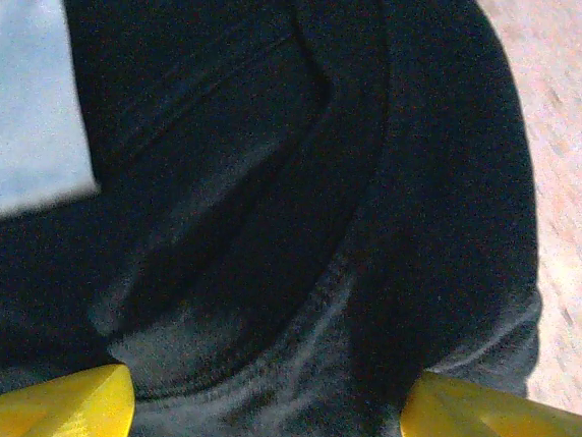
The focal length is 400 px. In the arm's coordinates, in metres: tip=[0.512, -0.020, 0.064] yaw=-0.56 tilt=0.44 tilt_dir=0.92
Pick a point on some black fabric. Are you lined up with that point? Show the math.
Black fabric: at (306, 234)
Spot straight below the gripper: (263, 388)
Error right in the image ≈ 0.011 m
Error up in the image ≈ 0.037 m
Image right, in the arm's axes = (cos(yaw), sin(yaw)) = (cos(-0.56), sin(-0.56)) = (0.847, -0.531)
Image up, in the arm's axes = (-sin(yaw), cos(yaw)) = (0.531, 0.847)
Move = error right × image right + error up × image up = 0.011 × (0.847, -0.531) + 0.037 × (0.531, 0.847) = (0.029, 0.025) m
Target = tip + move = (0.512, -0.020) + (0.029, 0.025) = (0.541, 0.005) m
Distance to move = √(0.029² + 0.025²) = 0.038 m
Lined up (within 0.02 m)? 0.038 ≥ 0.02, so no
